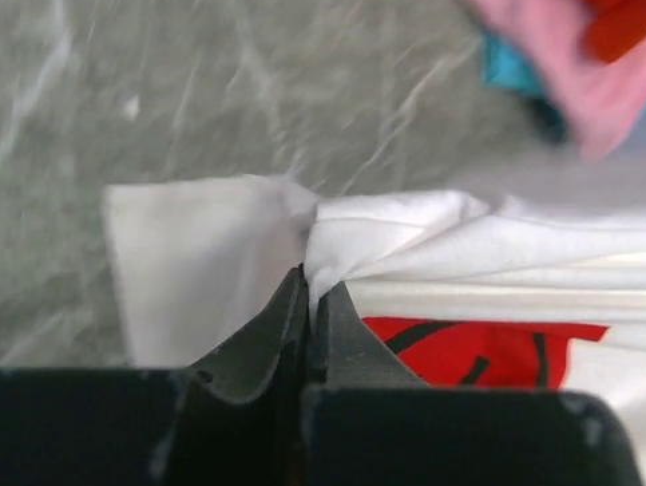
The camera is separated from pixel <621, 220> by 16.3 centimeters.
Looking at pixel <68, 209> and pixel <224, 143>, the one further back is pixel <224, 143>.
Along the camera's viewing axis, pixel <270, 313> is 10.8 centimeters out.
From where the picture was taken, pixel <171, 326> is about 28.2 centimeters away.
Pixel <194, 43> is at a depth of 30.6 centimeters.
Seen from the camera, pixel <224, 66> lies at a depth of 31.8 centimeters.
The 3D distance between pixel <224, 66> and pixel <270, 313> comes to 24.8 centimeters.
